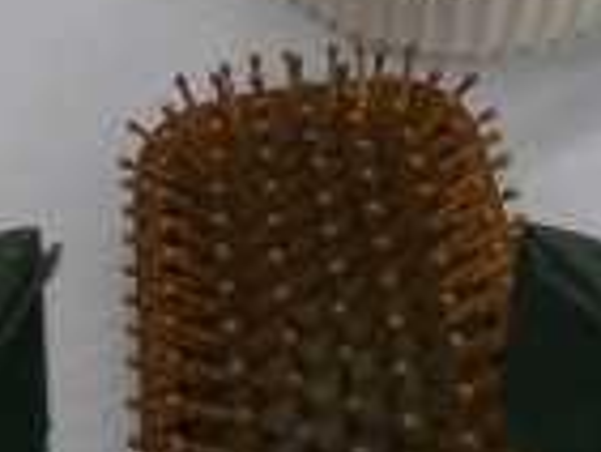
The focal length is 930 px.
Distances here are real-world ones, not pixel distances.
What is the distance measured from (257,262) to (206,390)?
0.102ft

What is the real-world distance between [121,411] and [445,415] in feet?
0.236

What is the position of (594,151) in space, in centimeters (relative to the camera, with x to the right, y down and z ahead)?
(7.1, -1.8, 23.7)

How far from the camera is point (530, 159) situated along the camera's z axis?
236mm

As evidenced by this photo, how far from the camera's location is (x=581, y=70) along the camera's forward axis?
0.825 ft

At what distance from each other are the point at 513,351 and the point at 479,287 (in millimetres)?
91

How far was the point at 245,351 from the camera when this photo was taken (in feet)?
0.618

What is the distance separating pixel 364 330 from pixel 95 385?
6.4 cm

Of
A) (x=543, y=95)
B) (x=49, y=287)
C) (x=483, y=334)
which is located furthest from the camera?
(x=543, y=95)

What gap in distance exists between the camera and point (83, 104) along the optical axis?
0.254 metres

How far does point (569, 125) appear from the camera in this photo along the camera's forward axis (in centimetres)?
24.2

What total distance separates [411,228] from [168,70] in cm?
9.4

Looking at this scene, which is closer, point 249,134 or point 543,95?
point 249,134

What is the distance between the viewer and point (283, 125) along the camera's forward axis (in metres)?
0.225

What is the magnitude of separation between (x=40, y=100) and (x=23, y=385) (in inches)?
7.22

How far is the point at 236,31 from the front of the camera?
10.49 inches

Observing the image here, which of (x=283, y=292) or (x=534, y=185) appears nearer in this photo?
(x=283, y=292)

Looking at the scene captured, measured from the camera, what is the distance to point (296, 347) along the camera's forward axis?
0.186 metres

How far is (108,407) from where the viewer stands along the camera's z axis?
20.4 cm

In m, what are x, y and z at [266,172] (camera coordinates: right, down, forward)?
(-0.009, -0.012, 0.215)

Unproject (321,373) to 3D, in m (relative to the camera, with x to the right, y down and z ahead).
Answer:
(0.004, 0.029, 0.184)

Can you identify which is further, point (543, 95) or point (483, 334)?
point (543, 95)

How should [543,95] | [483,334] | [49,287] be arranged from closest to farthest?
[483,334]
[49,287]
[543,95]
